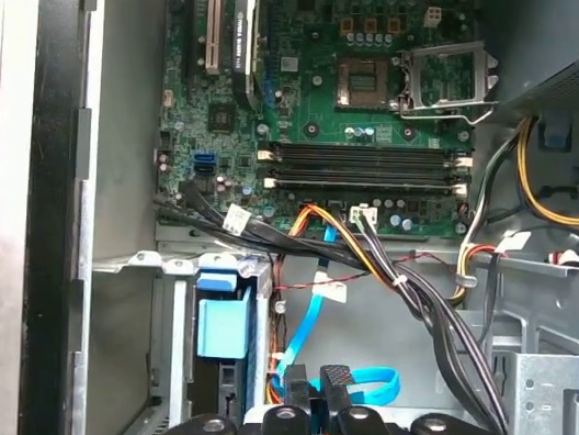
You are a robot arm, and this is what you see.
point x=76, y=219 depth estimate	8 in
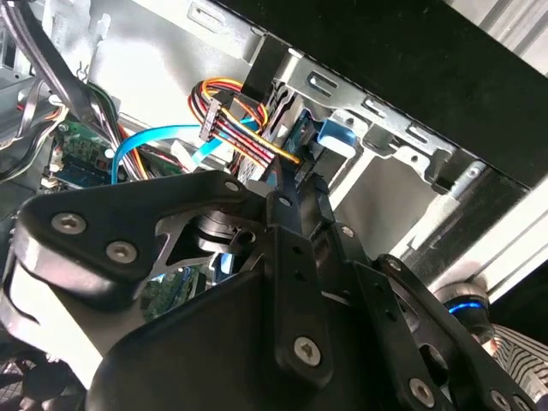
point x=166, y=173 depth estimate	10 in
